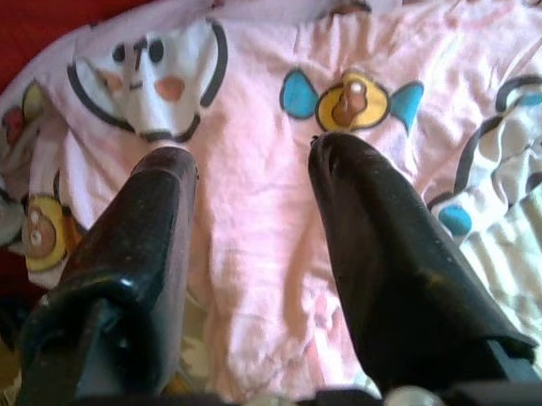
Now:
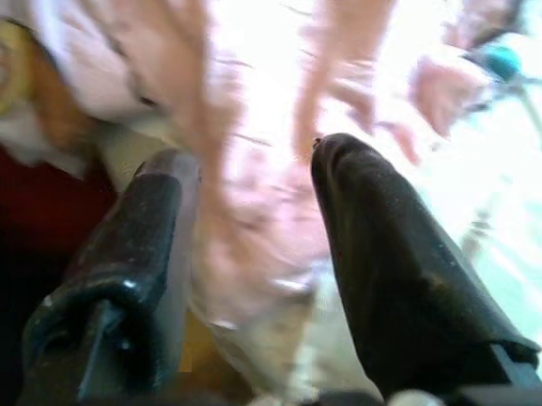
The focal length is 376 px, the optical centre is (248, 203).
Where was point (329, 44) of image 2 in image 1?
[289, 218]
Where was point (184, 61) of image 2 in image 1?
hidden
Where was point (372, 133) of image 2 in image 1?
[322, 294]
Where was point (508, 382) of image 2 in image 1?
on the gripper
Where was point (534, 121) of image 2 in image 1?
hidden
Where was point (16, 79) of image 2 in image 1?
[59, 243]
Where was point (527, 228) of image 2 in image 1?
hidden
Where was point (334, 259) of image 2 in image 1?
on the gripper
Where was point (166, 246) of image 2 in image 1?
on the gripper
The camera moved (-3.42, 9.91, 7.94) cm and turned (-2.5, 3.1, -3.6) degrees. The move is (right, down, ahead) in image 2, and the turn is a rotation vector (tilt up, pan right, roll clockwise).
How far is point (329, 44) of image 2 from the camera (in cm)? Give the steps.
Same point in image 1: (289, 218)
Lens distortion: small
With the camera's turn undone = (289, 218) rotated by (2.5, -3.1, 3.6) degrees = (268, 203)
Shift in y = 203 − 44 = 159 px
Pixels from centre = 203 − 203 = 0 px
Depth = (focal length × move down − pixels from centre × move ahead) ÷ shift = (376 × 9.91 − 0 × 7.94) ÷ 159 = (3726.16 − 0) ÷ 159 = 3726.16 ÷ 159 = 23.4 cm
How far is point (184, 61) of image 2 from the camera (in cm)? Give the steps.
Same point in image 1: hidden, so can't triangulate
Depth ≈ 24.2 cm
